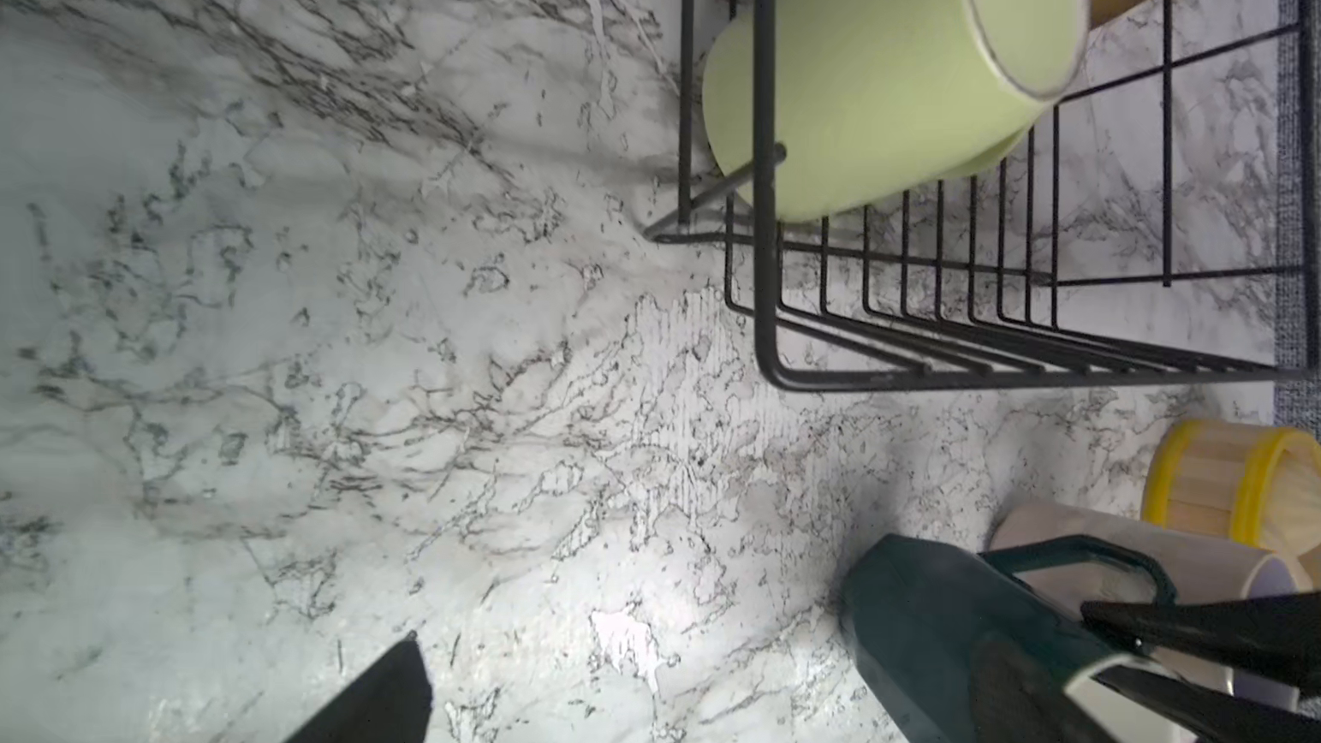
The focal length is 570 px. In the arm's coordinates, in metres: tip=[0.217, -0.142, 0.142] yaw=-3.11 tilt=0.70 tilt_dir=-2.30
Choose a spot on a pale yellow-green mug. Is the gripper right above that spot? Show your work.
Pale yellow-green mug: pixel (935, 9)
Going straight down, the gripper lands at: (506, 498)
Error right in the picture: about 0.077 m
Error up in the picture: about 0.131 m
Picture right, in the arm's axes = (cos(yaw), sin(yaw)) = (cos(-3.11), sin(-3.11)) = (-1.000, -0.032)
Picture up, in the arm's axes = (-sin(yaw), cos(yaw)) = (0.032, -1.000)
Move = error right * picture right + error up * picture up = 0.077 * (-1.000, -0.032) + 0.131 * (0.032, -1.000) = (-0.073, -0.133) m
Target = tip + move = (0.217, -0.142) + (-0.073, -0.133) = (0.144, -0.275) m
Length of the move = sqrt((-0.073)^2 + (-0.133)^2) = 0.152 m
Lined up (within 0.02 m)? 0.152 >= 0.02, so no
